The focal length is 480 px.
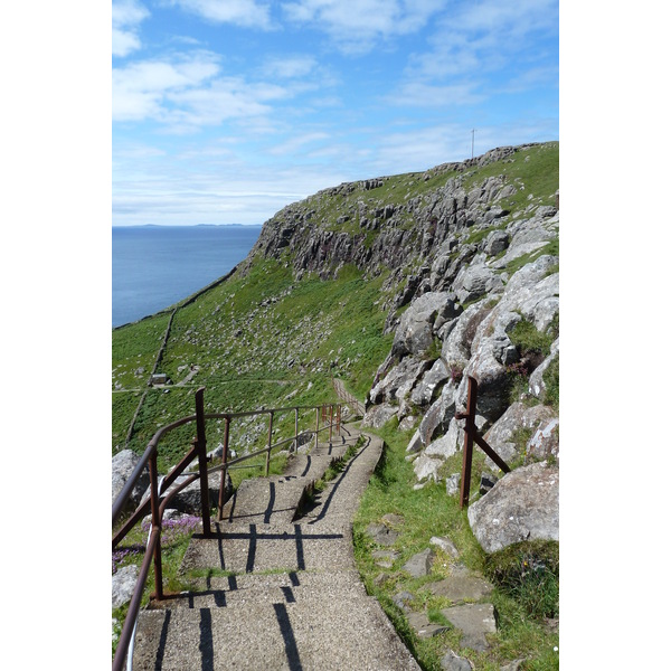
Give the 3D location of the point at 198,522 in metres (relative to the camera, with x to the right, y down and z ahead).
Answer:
(-1.97, 2.69, 6.90)

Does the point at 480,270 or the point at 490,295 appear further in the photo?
the point at 480,270

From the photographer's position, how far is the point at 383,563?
6.14 meters

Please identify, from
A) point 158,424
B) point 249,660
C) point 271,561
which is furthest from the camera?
point 158,424

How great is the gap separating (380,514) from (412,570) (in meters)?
2.13

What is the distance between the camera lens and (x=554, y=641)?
4039mm

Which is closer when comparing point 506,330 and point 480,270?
point 506,330

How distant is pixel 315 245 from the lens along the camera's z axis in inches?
3063

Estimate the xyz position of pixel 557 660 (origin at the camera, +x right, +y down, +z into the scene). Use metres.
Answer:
(1.73, 2.53, 3.73)

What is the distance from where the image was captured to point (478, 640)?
4.14 meters

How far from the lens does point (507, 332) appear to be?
436 inches

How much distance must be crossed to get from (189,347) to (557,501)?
63.2 meters

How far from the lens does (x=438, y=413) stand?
42.6 feet

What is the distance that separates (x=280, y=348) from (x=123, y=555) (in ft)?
161

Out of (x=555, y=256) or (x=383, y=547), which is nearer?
(x=383, y=547)

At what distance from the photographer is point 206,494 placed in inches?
242

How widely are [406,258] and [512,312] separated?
158ft

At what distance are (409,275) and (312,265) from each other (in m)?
35.9

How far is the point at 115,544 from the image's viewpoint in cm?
397

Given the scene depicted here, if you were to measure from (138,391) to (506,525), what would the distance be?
5128 cm

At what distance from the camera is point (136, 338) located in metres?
71.9

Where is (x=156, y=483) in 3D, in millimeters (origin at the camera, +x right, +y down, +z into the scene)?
(-1622, 1339, 4340)

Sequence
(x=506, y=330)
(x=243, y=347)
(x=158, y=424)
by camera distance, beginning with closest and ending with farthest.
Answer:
1. (x=506, y=330)
2. (x=158, y=424)
3. (x=243, y=347)
